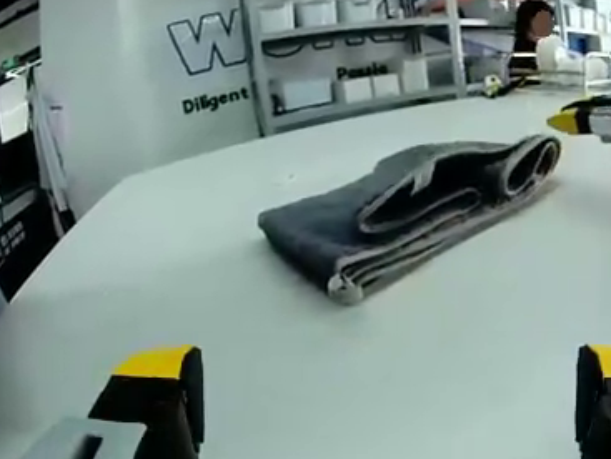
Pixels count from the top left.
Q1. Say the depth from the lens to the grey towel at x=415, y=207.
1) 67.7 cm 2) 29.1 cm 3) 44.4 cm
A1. 2)

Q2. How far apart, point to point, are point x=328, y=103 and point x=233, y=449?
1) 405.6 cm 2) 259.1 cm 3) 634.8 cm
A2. 2)

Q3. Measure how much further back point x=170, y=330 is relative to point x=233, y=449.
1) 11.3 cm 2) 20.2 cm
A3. 1)

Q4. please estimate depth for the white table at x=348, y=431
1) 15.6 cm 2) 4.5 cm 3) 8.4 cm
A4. 1)

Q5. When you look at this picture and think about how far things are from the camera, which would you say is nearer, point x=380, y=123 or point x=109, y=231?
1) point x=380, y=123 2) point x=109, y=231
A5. 2)

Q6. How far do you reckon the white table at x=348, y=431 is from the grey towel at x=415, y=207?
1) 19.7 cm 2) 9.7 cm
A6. 1)

